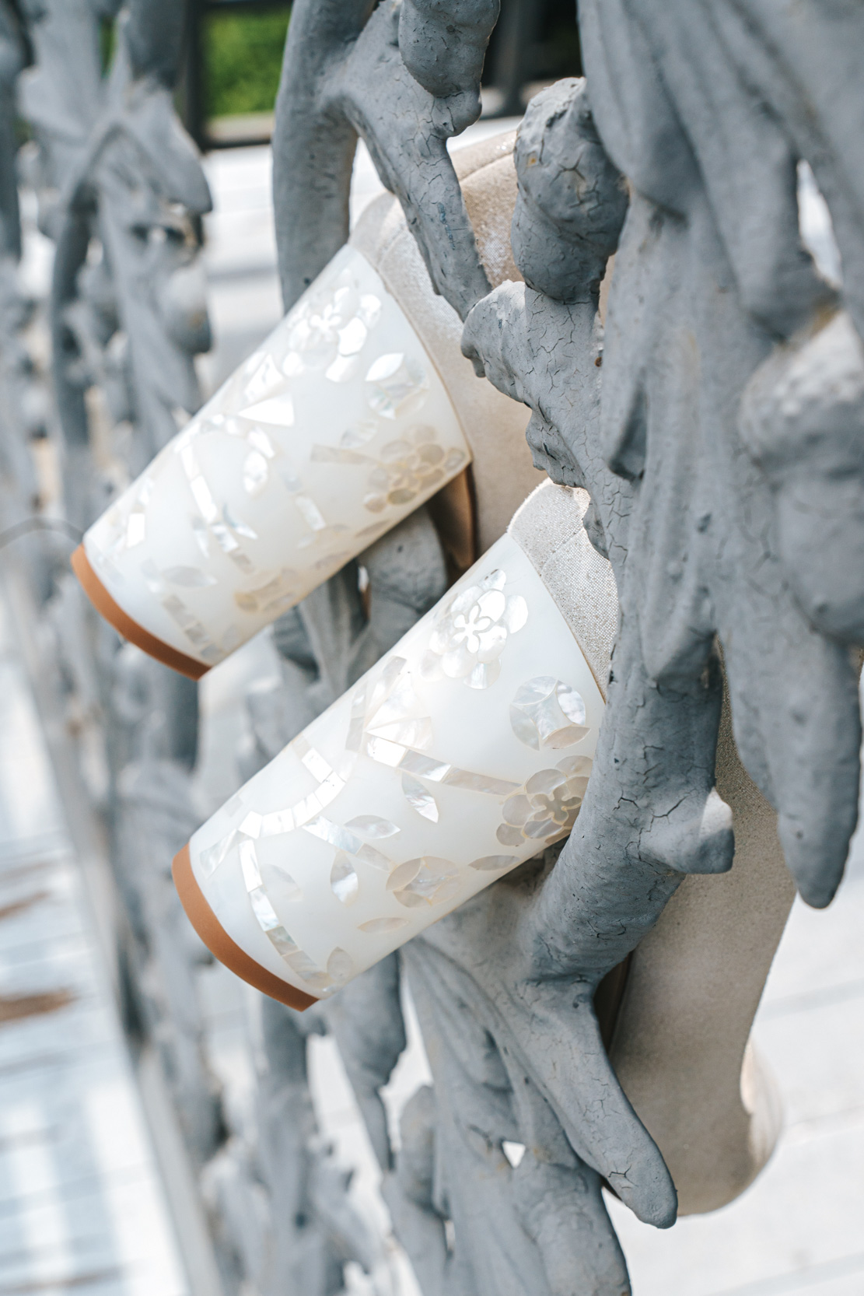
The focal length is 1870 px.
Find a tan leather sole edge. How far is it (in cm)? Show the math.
Position in the image: (225, 941)
Edge pixels: (171, 866), (298, 1011)
Apparent size = sqrt((298 - 171)^2 + (1011 - 866)^2) = 193 px
True size: about 5.0 cm
Depth = focal length * true size / apparent size = 1870 * 5.0 / 193 = 48.4 cm
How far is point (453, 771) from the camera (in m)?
0.450
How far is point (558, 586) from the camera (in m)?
0.441
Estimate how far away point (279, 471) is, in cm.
49.7
